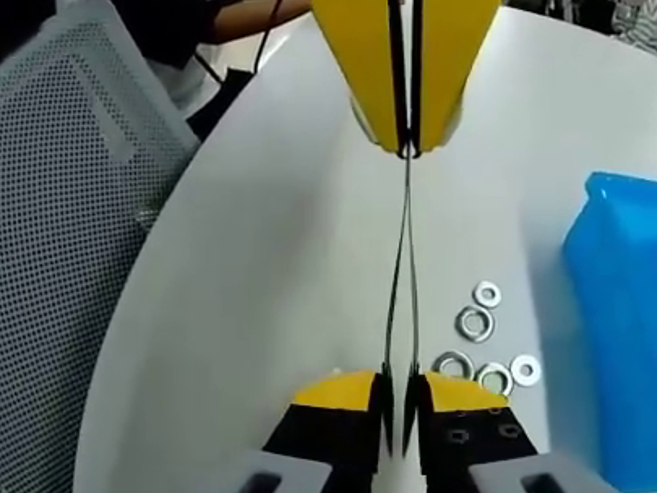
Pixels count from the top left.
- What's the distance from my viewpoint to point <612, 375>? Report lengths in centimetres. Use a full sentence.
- The range from the camera to point <612, 375> is 10.8 centimeters.
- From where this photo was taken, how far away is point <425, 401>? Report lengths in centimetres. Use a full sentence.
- The range from the camera to point <425, 401> is 8.8 centimeters.
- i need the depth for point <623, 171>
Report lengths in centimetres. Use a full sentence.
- Along the camera's viewing axis, point <623, 171> is 20.8 centimeters out.
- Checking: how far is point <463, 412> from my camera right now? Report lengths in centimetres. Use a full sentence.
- The distance between the lens and point <463, 412> is 7.8 centimeters.
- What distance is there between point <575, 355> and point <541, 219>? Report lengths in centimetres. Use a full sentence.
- Point <575, 355> and point <541, 219> sit about 9.3 centimeters from each other.
